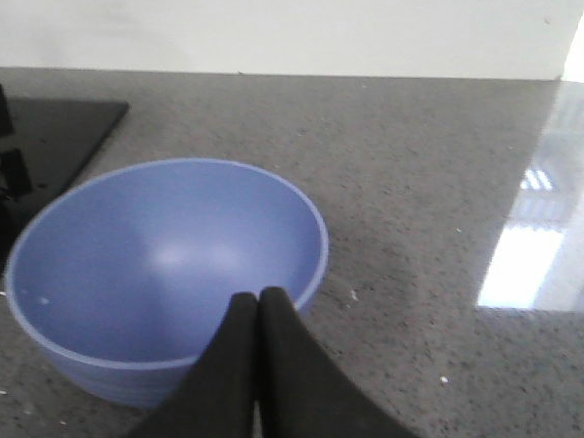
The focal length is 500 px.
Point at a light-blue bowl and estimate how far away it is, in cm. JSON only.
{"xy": [124, 273], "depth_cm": 30.0}
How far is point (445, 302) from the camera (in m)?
0.302
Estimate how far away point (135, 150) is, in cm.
45.6
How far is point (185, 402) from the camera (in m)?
0.071
